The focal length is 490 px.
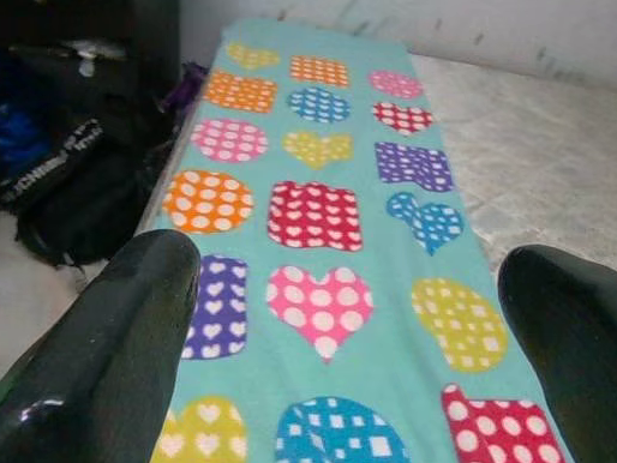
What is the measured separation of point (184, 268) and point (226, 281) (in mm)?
492

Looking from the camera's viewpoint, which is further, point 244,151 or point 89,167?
point 89,167

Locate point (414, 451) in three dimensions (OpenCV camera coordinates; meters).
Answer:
(0.100, 0.207, 0.453)

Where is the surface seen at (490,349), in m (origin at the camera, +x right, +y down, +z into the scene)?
(0.214, 0.139, 0.566)

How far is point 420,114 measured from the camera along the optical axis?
1021 millimetres

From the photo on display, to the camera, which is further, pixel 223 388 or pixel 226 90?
pixel 226 90

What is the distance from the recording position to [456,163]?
900 millimetres

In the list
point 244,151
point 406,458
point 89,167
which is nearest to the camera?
point 406,458

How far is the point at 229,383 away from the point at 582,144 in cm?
96.8

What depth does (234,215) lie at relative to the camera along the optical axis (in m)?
0.669

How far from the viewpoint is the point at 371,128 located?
933 mm

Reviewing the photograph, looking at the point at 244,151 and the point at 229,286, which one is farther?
the point at 244,151

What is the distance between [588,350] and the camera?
0.239ft

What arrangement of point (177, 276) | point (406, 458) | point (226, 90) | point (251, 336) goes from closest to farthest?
point (177, 276), point (406, 458), point (251, 336), point (226, 90)

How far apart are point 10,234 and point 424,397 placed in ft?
3.377

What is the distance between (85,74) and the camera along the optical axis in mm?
1017

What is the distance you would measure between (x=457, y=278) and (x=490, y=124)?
54.9cm

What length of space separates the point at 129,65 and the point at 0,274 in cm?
51.6

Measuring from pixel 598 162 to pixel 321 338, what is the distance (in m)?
0.807

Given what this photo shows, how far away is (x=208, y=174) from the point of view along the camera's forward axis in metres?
0.729

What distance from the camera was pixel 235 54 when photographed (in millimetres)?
1064

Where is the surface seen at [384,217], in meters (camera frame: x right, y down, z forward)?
(0.114, -0.020, 0.724)

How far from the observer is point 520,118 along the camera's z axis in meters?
1.116
